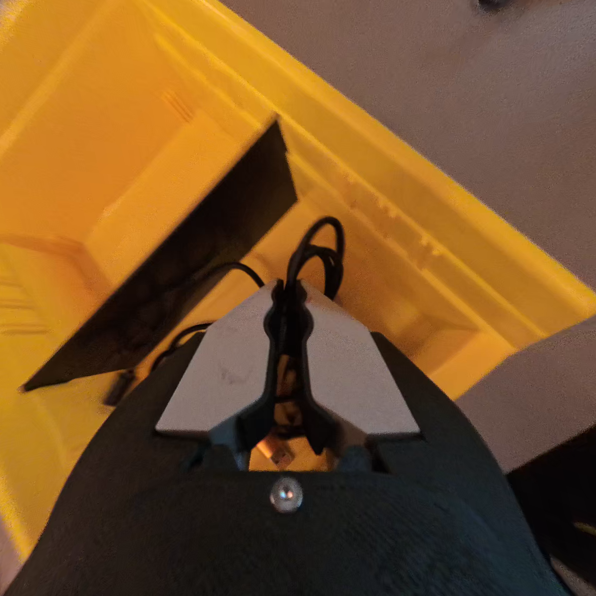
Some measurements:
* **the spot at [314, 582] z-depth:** 0.039 m
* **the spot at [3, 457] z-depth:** 0.117 m
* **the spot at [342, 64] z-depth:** 0.213 m
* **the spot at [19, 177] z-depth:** 0.185 m
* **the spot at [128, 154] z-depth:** 0.222 m
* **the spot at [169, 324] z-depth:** 0.201 m
